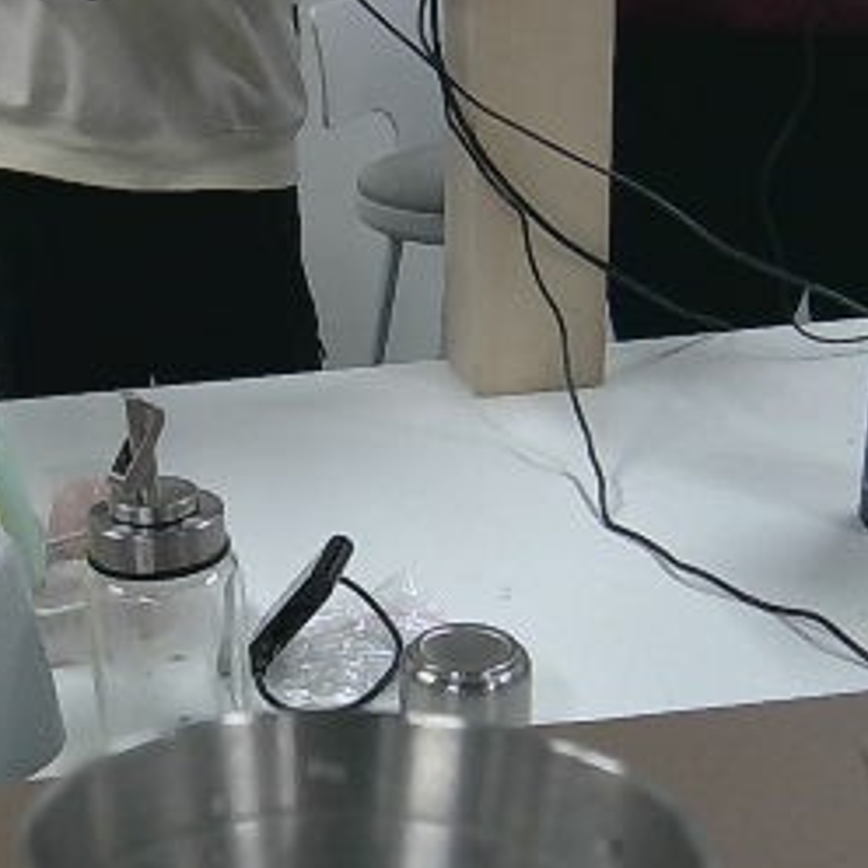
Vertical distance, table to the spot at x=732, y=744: 0.000 meters
